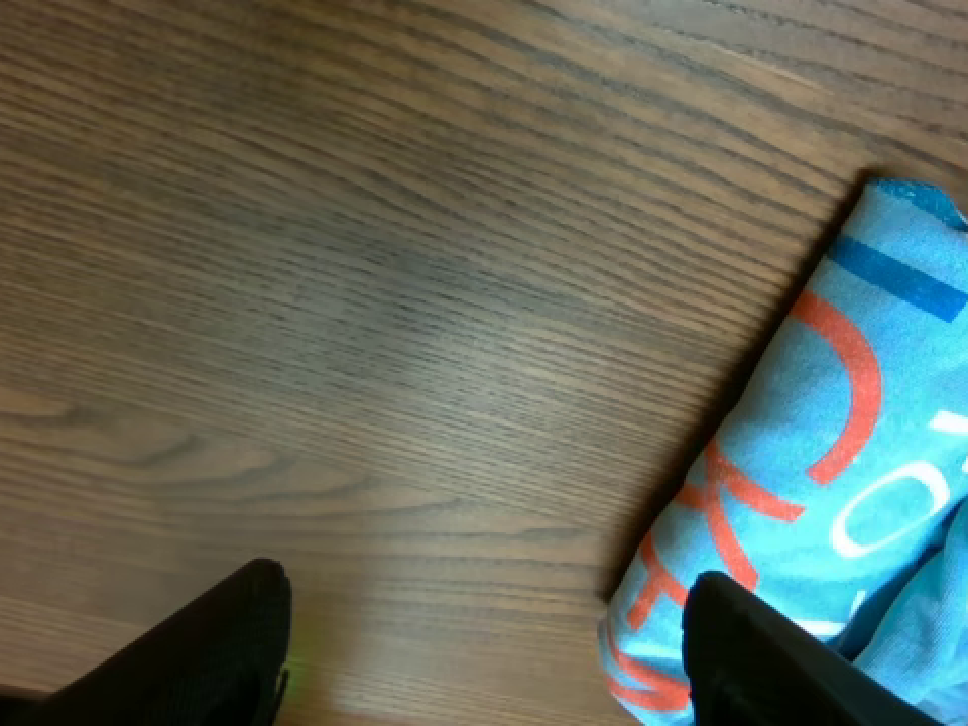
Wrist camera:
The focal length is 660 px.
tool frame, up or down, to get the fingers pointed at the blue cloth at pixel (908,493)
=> down
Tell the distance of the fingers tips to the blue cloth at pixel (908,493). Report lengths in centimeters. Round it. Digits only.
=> 15
